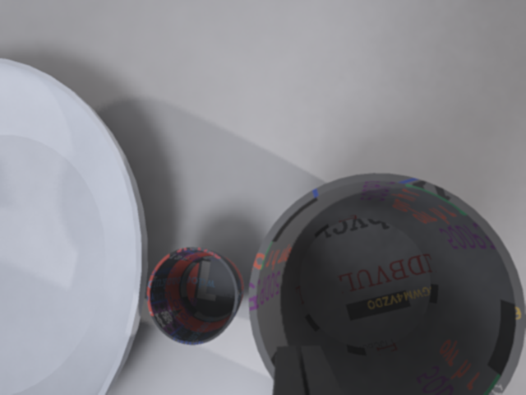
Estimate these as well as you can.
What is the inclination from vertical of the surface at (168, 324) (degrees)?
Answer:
6
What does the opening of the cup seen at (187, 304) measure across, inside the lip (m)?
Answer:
0.04
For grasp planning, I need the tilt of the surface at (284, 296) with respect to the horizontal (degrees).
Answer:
82
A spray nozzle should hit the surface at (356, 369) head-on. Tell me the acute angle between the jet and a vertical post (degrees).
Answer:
81
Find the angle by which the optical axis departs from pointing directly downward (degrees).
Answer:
13
